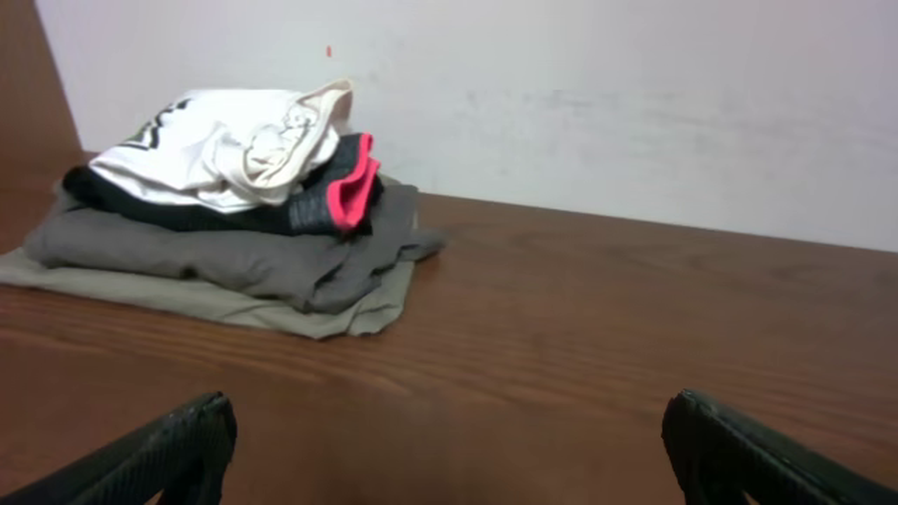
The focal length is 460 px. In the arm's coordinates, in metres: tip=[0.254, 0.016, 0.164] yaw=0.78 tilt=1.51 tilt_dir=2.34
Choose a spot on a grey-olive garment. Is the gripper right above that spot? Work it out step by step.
Grey-olive garment: pixel (240, 267)
Spot straight below the gripper: below the image
Offset right in the image ≈ -0.145 m
Offset up in the image ≈ 0.225 m
Image right, in the arm's axes = (cos(yaw), sin(yaw)) = (cos(0.78), sin(0.78)) = (0.711, 0.703)
Image up, in the arm's axes = (-sin(yaw), cos(yaw)) = (-0.703, 0.711)
Move = offset right × image right + offset up × image up = -0.145 × (0.711, 0.703) + 0.225 × (-0.703, 0.711) = (-0.261, 0.058) m
Target = tip + move = (0.254, 0.016) + (-0.261, 0.058) = (-0.007, 0.074) m
Length of the move = √((-0.261)² + 0.058²) = 0.267 m
Lined up (within 0.02 m)? 0.267 ≥ 0.02, so no
